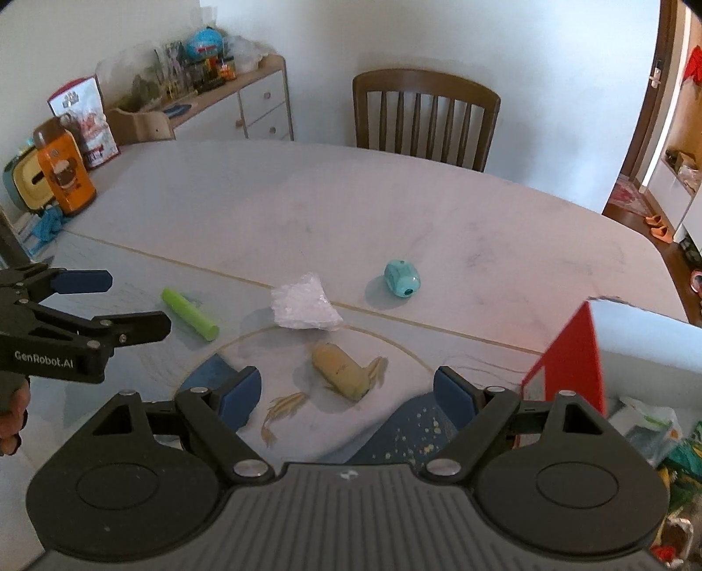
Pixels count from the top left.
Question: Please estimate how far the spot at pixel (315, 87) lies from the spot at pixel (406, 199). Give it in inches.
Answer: 36.1 in

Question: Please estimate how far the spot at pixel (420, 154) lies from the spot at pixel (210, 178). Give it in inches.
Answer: 30.8 in

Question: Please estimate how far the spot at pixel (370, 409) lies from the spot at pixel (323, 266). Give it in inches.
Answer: 6.1 in

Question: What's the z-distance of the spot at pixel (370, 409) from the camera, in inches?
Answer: 9.2 in

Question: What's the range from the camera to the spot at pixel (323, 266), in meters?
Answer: 0.330 m

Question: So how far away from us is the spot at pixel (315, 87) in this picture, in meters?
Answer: 1.030 m

